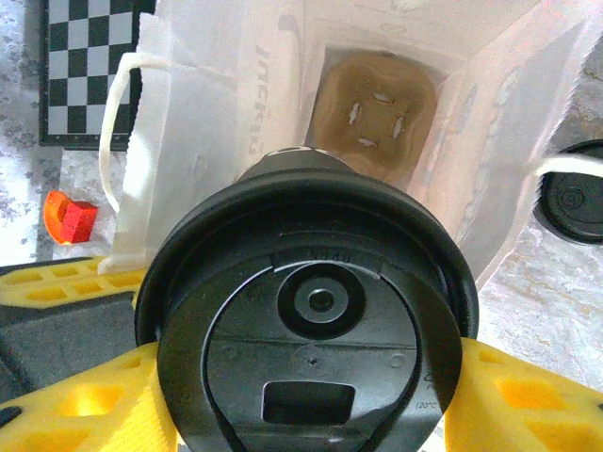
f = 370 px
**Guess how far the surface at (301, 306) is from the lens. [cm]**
Close to 7.8 centimeters.

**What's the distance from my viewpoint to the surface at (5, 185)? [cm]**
About 58.8 centimeters from the camera.

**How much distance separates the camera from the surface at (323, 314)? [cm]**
Looks like 7.8 centimeters.

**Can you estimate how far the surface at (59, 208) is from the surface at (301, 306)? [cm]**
Approximately 64.6 centimeters.

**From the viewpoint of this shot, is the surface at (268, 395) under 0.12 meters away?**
Yes.

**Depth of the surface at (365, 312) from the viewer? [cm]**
Looks like 7.7 centimeters.

